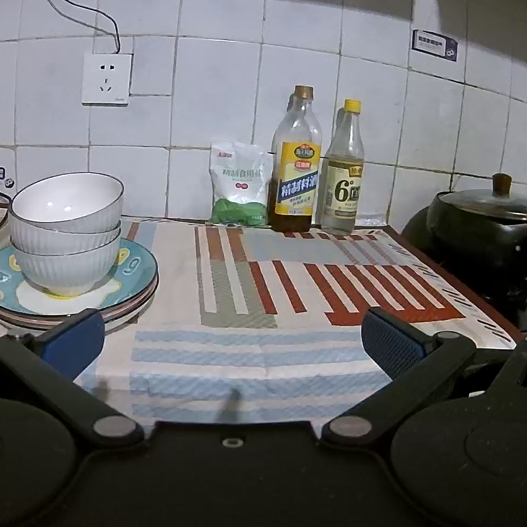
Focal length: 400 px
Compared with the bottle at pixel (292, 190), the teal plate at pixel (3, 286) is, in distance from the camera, closer.
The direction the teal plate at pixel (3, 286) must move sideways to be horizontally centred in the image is right.
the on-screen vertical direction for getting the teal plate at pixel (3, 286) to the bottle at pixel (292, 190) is up
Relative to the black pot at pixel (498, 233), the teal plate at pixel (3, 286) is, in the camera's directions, 67.2cm to the left, 5.1cm down and 16.2cm back.
